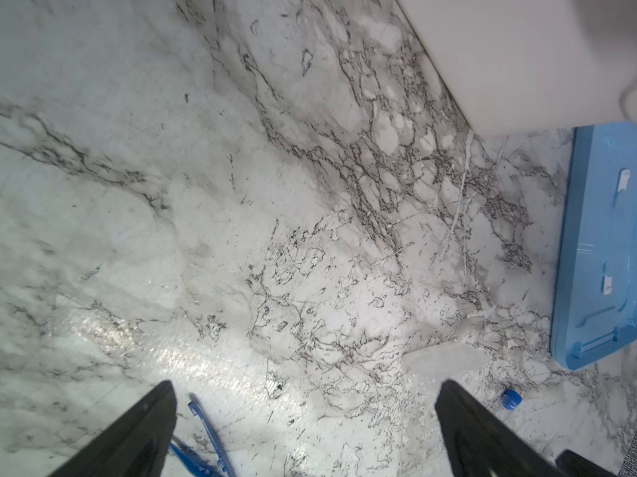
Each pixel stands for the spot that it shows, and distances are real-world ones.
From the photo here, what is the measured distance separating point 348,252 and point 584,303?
0.39 metres

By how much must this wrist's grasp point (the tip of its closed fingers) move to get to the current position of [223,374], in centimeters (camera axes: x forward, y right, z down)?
(9.5, -6.3, 3.9)

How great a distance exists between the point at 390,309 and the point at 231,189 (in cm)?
17.0

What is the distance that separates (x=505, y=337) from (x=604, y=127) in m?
0.27

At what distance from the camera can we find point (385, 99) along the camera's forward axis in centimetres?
21.9

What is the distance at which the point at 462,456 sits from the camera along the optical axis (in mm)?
81

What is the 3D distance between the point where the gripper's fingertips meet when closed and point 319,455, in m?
0.19

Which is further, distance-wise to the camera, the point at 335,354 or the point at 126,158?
the point at 335,354

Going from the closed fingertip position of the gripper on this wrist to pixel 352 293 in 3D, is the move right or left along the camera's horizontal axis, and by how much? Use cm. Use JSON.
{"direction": "right", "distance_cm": 3.4}

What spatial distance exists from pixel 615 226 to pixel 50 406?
0.64 meters

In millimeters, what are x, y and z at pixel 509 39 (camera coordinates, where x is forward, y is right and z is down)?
(180, 121, -119)

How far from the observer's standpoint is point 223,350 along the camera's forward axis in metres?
0.18

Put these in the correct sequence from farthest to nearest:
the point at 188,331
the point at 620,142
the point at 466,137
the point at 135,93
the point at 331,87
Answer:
the point at 620,142 → the point at 466,137 → the point at 331,87 → the point at 188,331 → the point at 135,93

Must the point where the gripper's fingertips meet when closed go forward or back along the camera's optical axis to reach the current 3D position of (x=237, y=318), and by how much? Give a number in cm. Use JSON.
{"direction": "forward", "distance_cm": 9.5}

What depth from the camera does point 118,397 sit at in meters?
0.16

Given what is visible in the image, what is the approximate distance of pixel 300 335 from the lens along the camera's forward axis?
0.691 ft

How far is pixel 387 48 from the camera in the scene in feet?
0.70

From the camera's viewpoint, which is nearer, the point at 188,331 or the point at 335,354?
the point at 188,331

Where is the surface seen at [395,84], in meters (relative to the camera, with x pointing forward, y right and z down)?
(0.221, 0.061, -0.116)

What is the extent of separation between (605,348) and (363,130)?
50.5cm

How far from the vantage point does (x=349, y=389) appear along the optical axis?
23.8 cm

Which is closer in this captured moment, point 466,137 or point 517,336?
point 466,137

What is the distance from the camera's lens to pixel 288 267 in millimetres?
200

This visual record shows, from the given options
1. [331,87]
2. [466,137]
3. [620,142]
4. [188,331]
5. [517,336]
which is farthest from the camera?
[620,142]

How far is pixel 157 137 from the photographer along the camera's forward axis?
0.15 metres

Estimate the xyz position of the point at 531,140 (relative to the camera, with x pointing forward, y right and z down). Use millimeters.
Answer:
(304, 229, -99)

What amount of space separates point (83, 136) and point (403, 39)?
0.761ft
